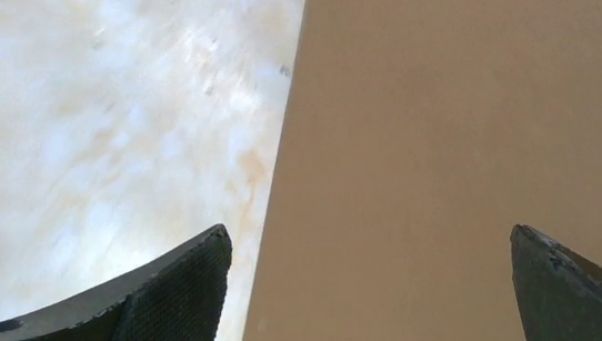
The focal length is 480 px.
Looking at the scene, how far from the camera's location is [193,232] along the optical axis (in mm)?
269

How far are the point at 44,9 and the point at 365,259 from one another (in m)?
0.185

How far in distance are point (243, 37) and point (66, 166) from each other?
108 mm

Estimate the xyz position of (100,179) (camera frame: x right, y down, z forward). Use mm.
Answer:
(-95, 4, 246)

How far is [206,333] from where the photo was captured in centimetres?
12.8

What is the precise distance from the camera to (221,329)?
28.3 cm

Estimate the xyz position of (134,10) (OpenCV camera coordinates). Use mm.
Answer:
(-78, -77, 244)

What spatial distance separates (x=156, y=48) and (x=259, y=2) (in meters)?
0.061

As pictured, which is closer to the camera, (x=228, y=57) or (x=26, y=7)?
(x=26, y=7)

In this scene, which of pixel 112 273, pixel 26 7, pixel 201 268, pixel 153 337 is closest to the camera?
pixel 153 337

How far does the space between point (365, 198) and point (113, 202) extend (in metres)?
0.124

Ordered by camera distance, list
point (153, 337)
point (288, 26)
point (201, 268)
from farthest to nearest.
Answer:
point (288, 26) > point (201, 268) > point (153, 337)

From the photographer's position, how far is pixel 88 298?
9.7cm

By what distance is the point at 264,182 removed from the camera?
28.3 cm

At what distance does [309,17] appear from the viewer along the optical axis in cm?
28.0

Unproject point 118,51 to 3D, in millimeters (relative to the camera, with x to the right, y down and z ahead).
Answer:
(-85, -56, 243)

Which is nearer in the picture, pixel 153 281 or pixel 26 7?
pixel 153 281

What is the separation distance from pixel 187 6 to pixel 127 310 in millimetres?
198

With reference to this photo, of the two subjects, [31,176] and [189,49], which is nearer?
[31,176]

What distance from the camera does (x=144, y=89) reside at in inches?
9.83

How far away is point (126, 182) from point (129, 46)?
66 millimetres

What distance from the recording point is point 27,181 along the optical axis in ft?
0.764

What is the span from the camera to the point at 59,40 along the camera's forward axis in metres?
0.232
